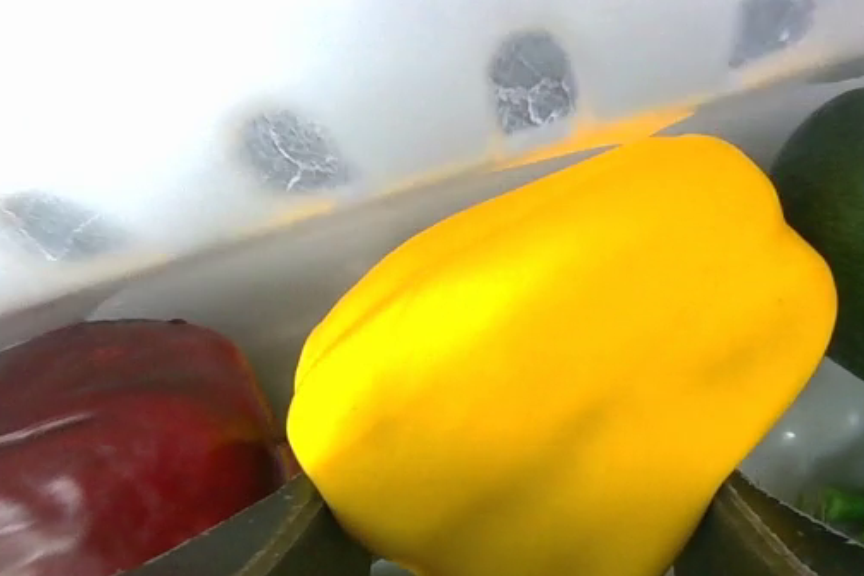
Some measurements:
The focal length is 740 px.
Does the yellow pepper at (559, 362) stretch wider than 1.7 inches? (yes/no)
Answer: Yes
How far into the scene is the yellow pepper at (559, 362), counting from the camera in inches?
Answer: 3.9 inches
